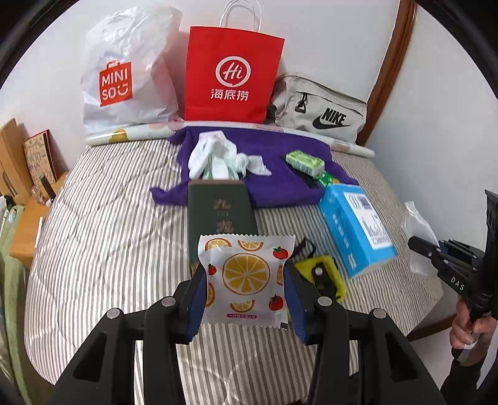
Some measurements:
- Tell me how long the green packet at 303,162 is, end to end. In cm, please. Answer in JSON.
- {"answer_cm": 8.4}
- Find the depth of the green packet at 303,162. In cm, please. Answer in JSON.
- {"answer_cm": 36.5}
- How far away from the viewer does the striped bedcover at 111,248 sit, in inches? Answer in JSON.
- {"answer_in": 8.8}
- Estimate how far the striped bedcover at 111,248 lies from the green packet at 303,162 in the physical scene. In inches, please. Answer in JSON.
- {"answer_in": 14.7}
